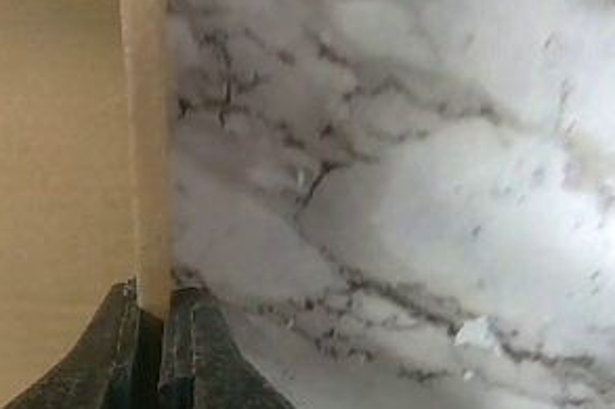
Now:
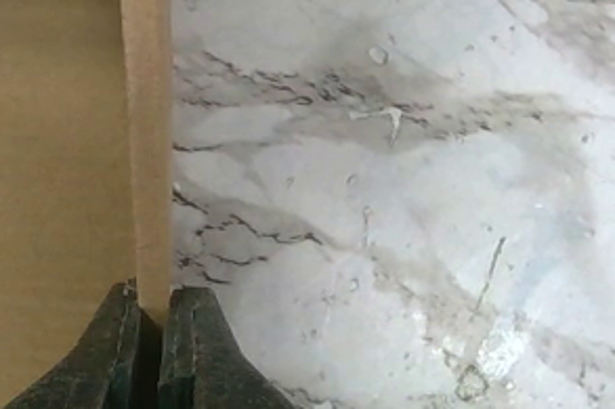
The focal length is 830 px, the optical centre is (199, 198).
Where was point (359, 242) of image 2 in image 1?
[551, 124]
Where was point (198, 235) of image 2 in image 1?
[346, 101]
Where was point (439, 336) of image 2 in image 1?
out of view
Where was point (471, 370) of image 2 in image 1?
out of view
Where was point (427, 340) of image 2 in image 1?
out of view
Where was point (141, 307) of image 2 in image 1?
on the gripper
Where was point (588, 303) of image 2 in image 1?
out of view
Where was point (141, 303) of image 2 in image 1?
on the gripper
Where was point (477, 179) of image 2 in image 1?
out of view
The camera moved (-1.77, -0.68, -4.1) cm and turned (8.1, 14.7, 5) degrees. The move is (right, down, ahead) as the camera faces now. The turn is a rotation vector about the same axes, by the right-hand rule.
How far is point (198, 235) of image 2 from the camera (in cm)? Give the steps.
Match in image 1: (346, 101)
Lens distortion: small
Without the rotation = (346, 101) rotated by (-8.1, -14.7, -5) degrees = (127, 217)
Disparity in x = 127 - 198 = -71 px
Pixels from centre = 127 - 199 = -72 px
Depth = (focal length * move right - pixels from centre * move ahead) / disparity = (830 * (-1.77) - (-72) * (-4.1)) / (-71) = (-1469.1 - 295.2) / (-71) = -1764.3 / (-71) = 24.8 cm
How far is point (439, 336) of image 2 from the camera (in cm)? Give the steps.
Match in image 1: out of view, so can't triangulate
Depth by eye ≈ 24.0 cm
